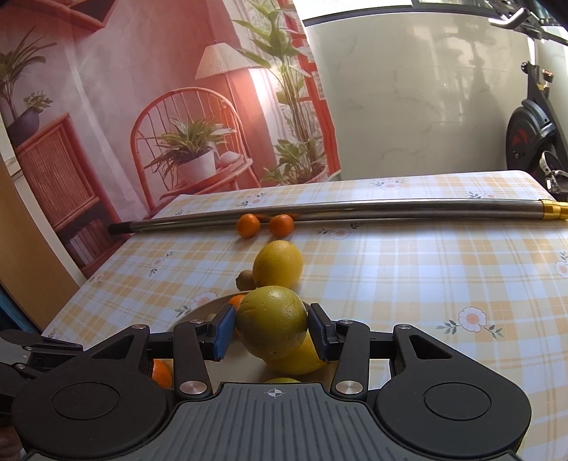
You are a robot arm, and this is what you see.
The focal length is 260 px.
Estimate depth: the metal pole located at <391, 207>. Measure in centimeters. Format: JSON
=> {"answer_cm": 34.3}
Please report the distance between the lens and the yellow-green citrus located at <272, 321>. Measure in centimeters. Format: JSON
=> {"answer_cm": 12.3}
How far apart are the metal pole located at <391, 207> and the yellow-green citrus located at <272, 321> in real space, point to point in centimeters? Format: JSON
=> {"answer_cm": 29.1}
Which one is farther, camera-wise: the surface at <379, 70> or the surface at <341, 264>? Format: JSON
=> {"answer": "surface at <379, 70>"}
